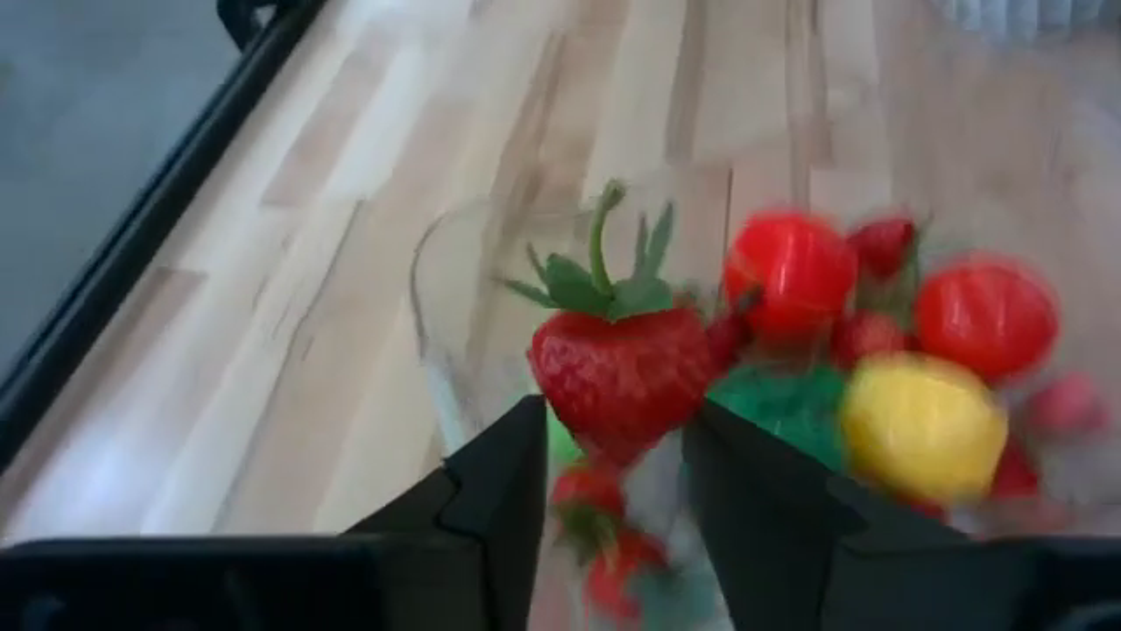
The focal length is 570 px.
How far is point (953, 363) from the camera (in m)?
0.230
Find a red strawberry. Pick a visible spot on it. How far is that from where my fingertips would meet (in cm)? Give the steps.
Where the fingertips would meet: pixel (618, 420), depth ≈ 11.0 cm
Red strawberry: pixel (881, 242), depth ≈ 26.8 cm
Ahead = object depth - fingertip depth = 26.8 - 11.0 = 15.8 cm
Right of the fingertips ≈ 14.0 cm
Down from the fingertips ≈ -5.6 cm
Straight-line distance = √(ahead² + right² + down²) = √(15.8² + 14.0² + (-5.6)²) = 21.8 cm
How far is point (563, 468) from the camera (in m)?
0.235
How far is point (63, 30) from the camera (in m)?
2.326
